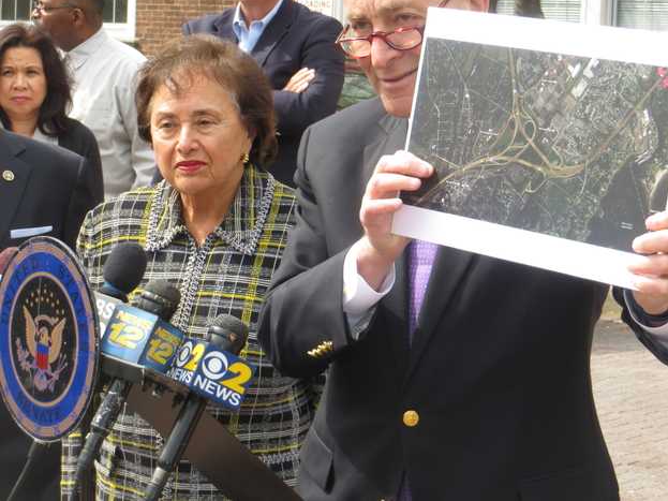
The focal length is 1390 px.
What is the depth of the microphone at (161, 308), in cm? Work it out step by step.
Edges: (158, 282), (76, 489)
Real size across the line of sight: about 35.3 cm
Size in the image = sqrt((158 - 76)^2 + (489 - 282)^2) = 223 px
Distance = focal length * real size / size in the image = 1390 * 35.3 / 223 = 220.0 cm
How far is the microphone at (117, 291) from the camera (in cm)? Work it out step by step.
Edges: (140, 245), (100, 336)
Real size across the line of sight: about 17.9 cm
Size in the image = sqrt((140 - 100)^2 + (336 - 245)^2) = 99 px
Distance = focal length * real size / size in the image = 1390 * 17.9 / 99 = 251.3 cm
